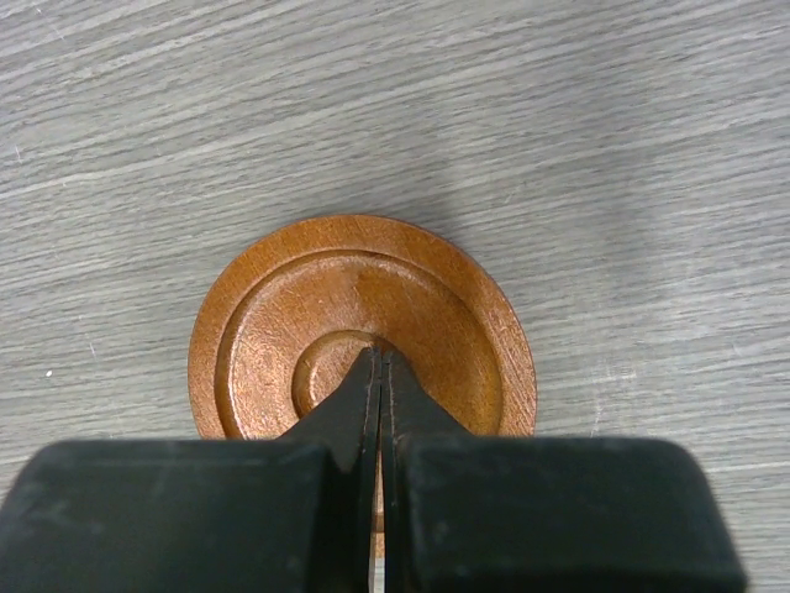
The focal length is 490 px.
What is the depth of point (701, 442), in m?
0.141
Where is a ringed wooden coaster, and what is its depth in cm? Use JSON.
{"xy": [330, 287], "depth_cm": 14.8}
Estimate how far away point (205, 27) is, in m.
0.147
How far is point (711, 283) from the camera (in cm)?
13.4
